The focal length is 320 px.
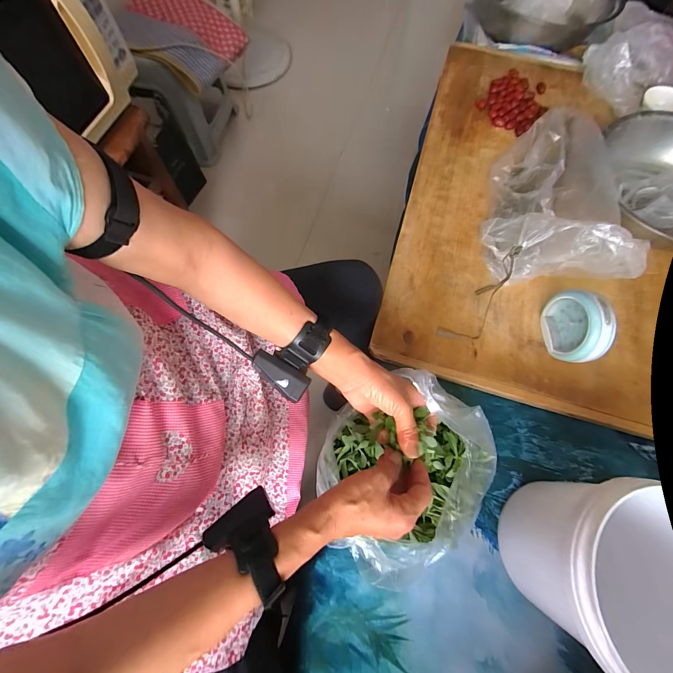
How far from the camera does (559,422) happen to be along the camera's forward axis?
1.763ft

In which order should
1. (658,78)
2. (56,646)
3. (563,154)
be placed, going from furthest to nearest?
(658,78), (563,154), (56,646)

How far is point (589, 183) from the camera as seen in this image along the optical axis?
0.559m

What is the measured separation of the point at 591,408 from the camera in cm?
51.7

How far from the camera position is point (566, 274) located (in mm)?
601

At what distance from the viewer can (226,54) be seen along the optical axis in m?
1.017

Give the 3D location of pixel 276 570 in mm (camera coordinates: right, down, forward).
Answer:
(-52, 201, 272)

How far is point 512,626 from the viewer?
1.446ft

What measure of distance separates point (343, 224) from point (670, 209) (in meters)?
1.192

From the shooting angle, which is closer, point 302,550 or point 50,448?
point 50,448

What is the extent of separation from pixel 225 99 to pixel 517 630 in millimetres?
1741

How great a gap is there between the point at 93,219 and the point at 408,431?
0.343 metres

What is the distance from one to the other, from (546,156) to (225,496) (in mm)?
793

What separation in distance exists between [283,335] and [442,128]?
0.665 m

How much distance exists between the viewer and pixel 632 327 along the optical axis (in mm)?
574

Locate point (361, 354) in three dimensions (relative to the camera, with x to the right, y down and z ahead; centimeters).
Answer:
(2.9, 2.1, 36.5)

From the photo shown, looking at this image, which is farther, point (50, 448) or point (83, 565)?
point (83, 565)

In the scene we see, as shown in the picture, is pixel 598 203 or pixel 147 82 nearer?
pixel 598 203

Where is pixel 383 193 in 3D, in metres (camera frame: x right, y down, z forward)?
(0.234, -0.706, 1.565)

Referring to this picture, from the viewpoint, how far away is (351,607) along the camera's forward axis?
17.52 inches

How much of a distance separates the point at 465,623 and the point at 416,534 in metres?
0.154

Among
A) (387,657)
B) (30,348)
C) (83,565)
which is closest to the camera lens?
(30,348)

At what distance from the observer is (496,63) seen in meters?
0.796
